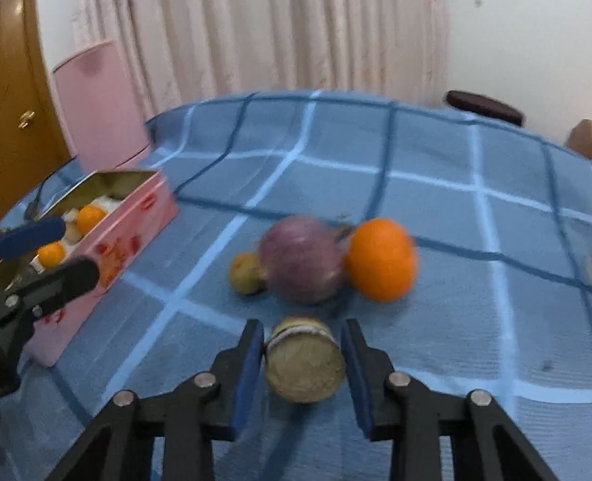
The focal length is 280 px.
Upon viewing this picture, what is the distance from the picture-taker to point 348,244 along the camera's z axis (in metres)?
0.154

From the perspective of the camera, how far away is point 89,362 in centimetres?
13.5

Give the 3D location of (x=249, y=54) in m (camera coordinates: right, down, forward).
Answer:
(-0.205, -0.828, 1.012)

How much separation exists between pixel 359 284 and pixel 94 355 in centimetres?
18.2

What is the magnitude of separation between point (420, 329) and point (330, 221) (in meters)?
0.111

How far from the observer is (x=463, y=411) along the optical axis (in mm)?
58

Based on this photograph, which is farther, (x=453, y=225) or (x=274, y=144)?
(x=274, y=144)

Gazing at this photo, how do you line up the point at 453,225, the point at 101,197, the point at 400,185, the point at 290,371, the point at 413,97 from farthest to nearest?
the point at 413,97, the point at 101,197, the point at 400,185, the point at 453,225, the point at 290,371

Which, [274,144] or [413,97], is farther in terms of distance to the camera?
[413,97]

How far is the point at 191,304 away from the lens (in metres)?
0.170

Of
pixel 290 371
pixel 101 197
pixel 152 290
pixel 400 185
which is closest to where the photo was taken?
pixel 290 371

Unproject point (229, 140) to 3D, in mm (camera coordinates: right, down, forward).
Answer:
(-92, -141, 363)

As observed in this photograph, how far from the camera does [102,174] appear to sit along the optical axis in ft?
0.905

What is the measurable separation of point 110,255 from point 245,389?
0.176 meters

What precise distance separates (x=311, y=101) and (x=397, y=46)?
1.751 m

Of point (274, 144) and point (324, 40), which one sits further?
point (324, 40)

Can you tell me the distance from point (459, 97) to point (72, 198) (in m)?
2.051

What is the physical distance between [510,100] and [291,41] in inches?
71.24

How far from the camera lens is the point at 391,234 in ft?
0.471

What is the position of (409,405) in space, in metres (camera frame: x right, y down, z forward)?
(0.030, 0.044, 0.060)

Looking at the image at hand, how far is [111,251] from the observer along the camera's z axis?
7.31 inches

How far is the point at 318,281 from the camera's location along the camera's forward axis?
5.37 inches

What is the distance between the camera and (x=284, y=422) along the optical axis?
111mm
